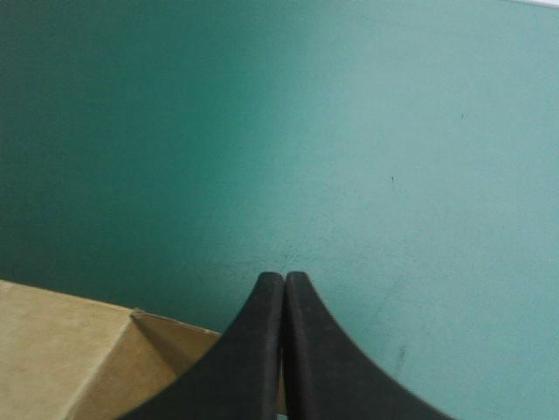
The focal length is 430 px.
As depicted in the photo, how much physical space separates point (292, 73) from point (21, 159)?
0.923 ft

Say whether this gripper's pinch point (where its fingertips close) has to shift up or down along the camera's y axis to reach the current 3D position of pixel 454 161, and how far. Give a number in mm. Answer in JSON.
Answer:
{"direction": "up", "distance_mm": 57}

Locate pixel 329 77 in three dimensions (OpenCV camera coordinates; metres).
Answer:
(0.050, -0.110, 0.425)

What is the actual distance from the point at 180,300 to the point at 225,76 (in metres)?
0.22

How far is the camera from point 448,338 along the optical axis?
1.136 feet

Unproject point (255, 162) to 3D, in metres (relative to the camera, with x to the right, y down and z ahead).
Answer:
(-0.022, -0.026, 0.407)

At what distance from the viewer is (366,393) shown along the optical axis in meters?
0.07

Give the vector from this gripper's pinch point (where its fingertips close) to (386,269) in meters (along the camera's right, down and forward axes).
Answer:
(0.090, 0.035, 0.244)

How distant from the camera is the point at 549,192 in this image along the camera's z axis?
37.2cm

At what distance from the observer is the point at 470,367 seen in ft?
1.11

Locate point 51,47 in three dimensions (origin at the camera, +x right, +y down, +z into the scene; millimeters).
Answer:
(-243, -152, 466)

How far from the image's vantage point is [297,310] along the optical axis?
9.6 centimetres

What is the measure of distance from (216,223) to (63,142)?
17.9 centimetres

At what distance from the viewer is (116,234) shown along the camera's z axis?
0.40 metres

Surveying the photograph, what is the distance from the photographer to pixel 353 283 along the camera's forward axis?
366mm

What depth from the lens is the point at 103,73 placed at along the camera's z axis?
451 mm

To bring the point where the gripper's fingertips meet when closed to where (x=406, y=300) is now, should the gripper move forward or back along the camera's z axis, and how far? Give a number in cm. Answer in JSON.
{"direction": "forward", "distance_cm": 23.5}

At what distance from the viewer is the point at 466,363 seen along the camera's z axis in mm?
339

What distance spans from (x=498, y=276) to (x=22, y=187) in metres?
0.44

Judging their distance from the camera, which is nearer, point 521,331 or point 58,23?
point 521,331

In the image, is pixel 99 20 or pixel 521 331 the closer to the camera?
pixel 521 331

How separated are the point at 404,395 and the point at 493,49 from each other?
43.0 cm

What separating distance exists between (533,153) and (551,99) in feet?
0.19

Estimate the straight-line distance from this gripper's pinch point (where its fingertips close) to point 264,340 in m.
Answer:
0.04
